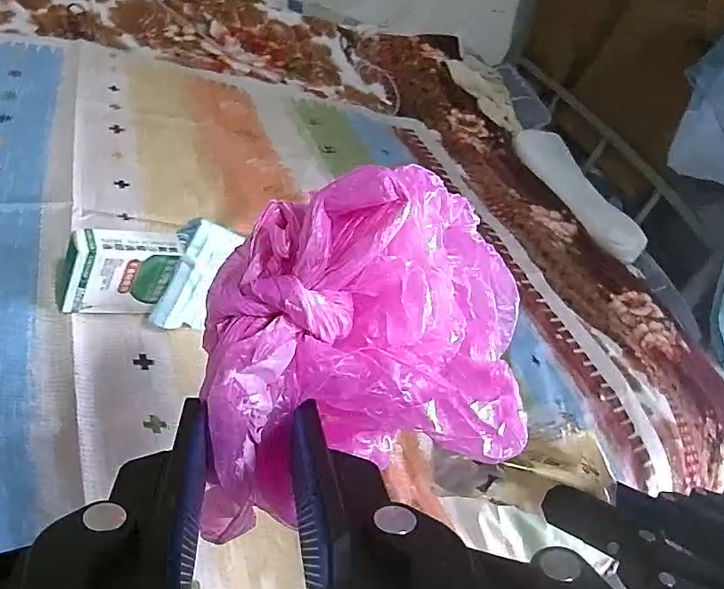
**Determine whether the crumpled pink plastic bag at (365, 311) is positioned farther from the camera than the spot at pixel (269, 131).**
no

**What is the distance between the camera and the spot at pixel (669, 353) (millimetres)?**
Roughly 818 mm from the viewpoint.

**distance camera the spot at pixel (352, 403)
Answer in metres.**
Somewhere near 0.124 m.

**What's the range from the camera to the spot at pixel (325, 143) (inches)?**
It's 33.4 in away.

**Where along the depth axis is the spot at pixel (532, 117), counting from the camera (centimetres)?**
Approximately 131.6 cm.

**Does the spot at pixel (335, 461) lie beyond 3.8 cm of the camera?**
yes

